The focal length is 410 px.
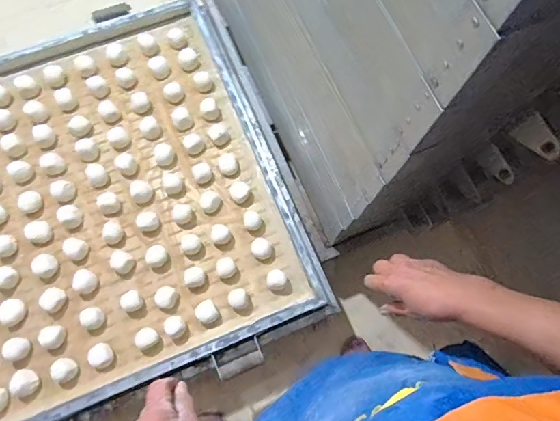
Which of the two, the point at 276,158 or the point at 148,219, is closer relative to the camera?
the point at 148,219

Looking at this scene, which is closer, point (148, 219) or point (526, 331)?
point (526, 331)

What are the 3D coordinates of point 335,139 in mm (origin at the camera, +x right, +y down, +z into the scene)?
(95, -121, 701)

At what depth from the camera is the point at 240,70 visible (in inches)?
44.39

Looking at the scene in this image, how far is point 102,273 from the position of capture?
3.098ft

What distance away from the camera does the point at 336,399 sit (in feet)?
1.378

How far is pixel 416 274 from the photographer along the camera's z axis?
1.535 feet

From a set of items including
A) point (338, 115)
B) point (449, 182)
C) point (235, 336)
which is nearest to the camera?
point (338, 115)

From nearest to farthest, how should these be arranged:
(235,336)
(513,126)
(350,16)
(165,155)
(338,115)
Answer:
(350,16) < (513,126) < (338,115) < (235,336) < (165,155)

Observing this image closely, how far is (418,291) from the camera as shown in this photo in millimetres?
454

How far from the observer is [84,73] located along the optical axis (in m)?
1.063

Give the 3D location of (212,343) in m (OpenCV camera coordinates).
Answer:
(-0.144, 0.283, 0.876)

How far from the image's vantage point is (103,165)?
3.336 feet

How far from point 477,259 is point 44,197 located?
1.049m

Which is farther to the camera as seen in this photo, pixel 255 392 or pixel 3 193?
pixel 255 392

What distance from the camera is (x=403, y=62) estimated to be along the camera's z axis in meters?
0.435

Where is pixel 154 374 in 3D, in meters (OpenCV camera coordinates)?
(-0.265, 0.346, 0.868)

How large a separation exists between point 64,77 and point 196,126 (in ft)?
1.195

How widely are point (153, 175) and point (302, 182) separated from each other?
0.367 m

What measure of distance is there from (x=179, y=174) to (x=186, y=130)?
0.128 meters

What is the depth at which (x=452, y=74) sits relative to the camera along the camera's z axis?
375 mm

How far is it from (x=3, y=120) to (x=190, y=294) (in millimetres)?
636

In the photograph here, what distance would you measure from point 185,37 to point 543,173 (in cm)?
90.2
